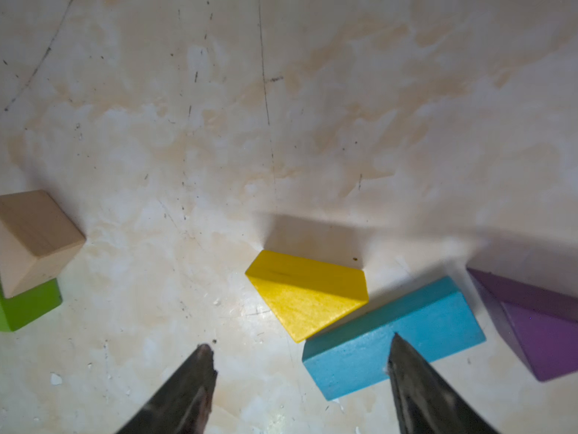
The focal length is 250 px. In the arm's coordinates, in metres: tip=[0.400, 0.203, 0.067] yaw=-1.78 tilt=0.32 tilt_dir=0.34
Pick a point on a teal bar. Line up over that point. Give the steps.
Teal bar: at (435, 319)
Spot straight below the gripper: (313, 321)
Offset right in the picture ≈ 0.059 m
Offset up in the picture ≈ -0.002 m
Picture right, in the arm's axes = (cos(yaw), sin(yaw)) = (cos(-1.78), sin(-1.78)) = (-0.208, -0.978)
Picture up, in the arm's axes = (-sin(yaw), cos(yaw)) = (0.978, -0.208)
Move = offset right × picture right + offset up × picture up = 0.059 × (-0.208, -0.978) + (-0.002) × (0.978, -0.208) = (-0.014, -0.057) m
Goal = tip + move = (0.400, 0.203) + (-0.014, -0.057) = (0.386, 0.146) m
Distance to move = √((-0.014)² + (-0.057)²) = 0.059 m
Lined up before the move (within 0.02 m)? 0.059 ≥ 0.02, so no
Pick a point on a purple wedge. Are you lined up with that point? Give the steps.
Purple wedge: at (562, 338)
Spot straight below the gripper: (313, 321)
Offset right in the picture ≈ 0.104 m
Offset up in the picture ≈ 0.003 m
Picture right, in the arm's axes = (cos(yaw), sin(yaw)) = (cos(-1.78), sin(-1.78)) = (-0.208, -0.978)
Picture up, in the arm's axes = (-sin(yaw), cos(yaw)) = (0.978, -0.208)
Move = offset right × picture right + offset up × picture up = 0.104 × (-0.208, -0.978) + 0.003 × (0.978, -0.208) = (-0.019, -0.102) m
Goal = tip + move = (0.400, 0.203) + (-0.019, -0.102) = (0.381, 0.101) m
Distance to move = √((-0.019)² + (-0.102)²) = 0.104 m
Lined up (within 0.02 m)? 0.104 ≥ 0.02, so no
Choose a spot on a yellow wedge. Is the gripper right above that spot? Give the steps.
Yellow wedge: at (309, 297)
Spot straight below the gripper: (313, 321)
Offset right in the picture ≈ -0.002 m
Offset up in the picture ≈ 0.012 m
Picture right, in the arm's axes = (cos(yaw), sin(yaw)) = (cos(-1.78), sin(-1.78)) = (-0.208, -0.978)
Picture up, in the arm's axes = (-sin(yaw), cos(yaw)) = (0.978, -0.208)
Move = offset right × picture right + offset up × picture up = -0.002 × (-0.208, -0.978) + 0.012 × (0.978, -0.208) = (0.012, -0.001) m
Goal = tip + move = (0.400, 0.203) + (0.012, -0.001) = (0.412, 0.202) m
Distance to move = √(0.012² + (-0.001)²) = 0.012 m
Lined up (within 0.02 m)? 0.012 < 0.02, so yes
